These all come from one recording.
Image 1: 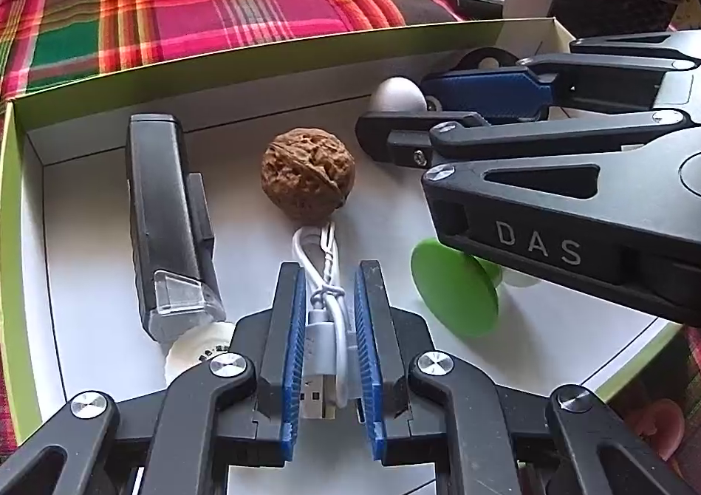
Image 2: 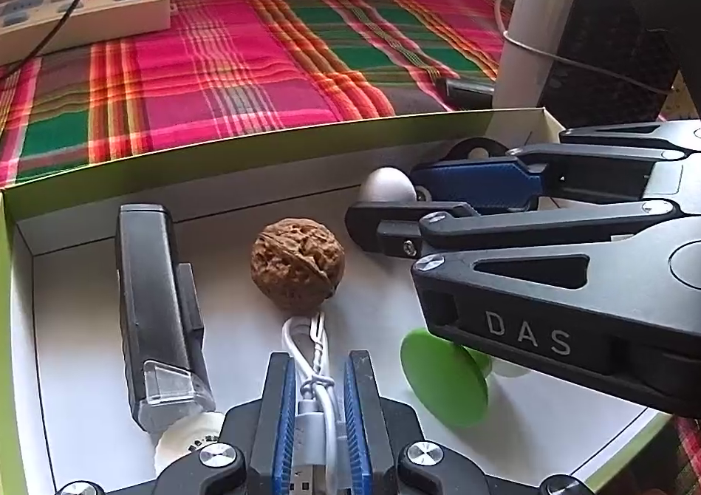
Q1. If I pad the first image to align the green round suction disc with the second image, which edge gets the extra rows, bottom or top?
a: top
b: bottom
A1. a

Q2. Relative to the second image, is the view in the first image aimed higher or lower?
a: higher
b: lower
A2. b

